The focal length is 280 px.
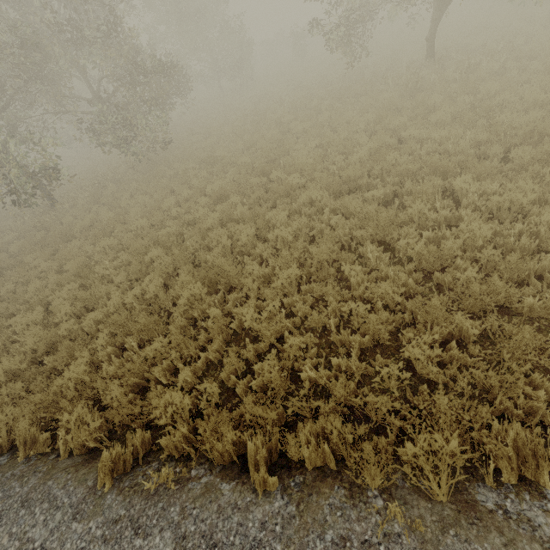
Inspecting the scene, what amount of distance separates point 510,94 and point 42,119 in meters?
21.6

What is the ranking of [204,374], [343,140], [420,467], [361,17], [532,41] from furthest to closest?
[361,17] > [532,41] > [343,140] > [204,374] > [420,467]

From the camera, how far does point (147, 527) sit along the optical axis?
315 centimetres

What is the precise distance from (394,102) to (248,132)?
24.6 ft

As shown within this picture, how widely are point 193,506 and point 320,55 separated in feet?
112

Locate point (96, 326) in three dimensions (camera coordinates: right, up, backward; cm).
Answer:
(-435, -127, -671)

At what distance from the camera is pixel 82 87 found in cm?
2780

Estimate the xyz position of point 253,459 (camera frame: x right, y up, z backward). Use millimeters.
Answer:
(-273, -2299, -3430)

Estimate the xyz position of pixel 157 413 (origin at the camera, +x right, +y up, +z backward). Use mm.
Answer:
(-1778, -2104, -4168)

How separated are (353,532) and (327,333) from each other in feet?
8.77

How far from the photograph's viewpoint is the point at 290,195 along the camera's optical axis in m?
8.22

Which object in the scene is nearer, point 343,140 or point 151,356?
point 151,356

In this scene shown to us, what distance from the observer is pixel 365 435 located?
3.59 metres

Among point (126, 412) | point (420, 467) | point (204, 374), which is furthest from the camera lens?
point (204, 374)

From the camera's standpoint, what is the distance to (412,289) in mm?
4859

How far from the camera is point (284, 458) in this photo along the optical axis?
3.58 metres

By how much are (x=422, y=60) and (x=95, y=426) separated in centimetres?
2060

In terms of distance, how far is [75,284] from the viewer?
809cm

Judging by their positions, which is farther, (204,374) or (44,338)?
(44,338)

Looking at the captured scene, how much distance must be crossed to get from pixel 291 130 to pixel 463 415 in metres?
13.3

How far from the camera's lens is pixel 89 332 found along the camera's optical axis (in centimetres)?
664

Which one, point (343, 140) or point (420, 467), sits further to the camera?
point (343, 140)

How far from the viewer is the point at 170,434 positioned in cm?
439
